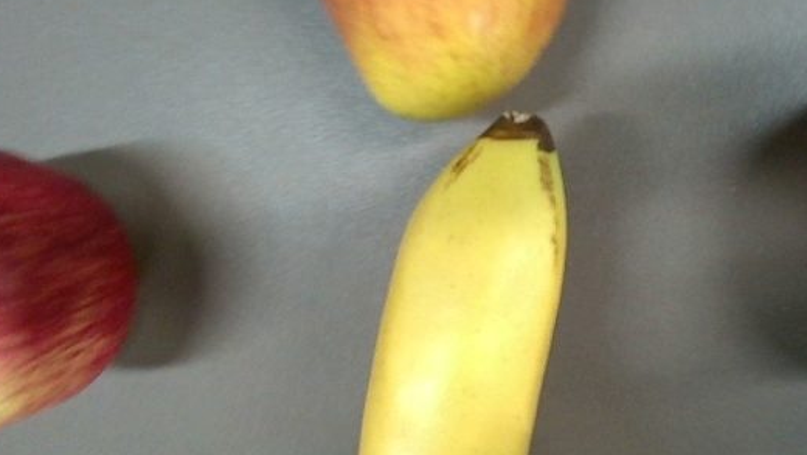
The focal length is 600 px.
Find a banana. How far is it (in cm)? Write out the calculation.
Location: (466, 329)
Opposite edges: (372, 371), (537, 401)
Apparent size = sqrt((537 - 372)^2 + (401 - 371)^2) = 168 px
True size ≈ 3.3 cm
Distance from the camera = focal length * true size / apparent size = 600 * 3.3 / 168 = 11.8 cm
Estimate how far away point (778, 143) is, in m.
0.154
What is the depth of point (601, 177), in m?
0.162
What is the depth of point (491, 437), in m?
0.115
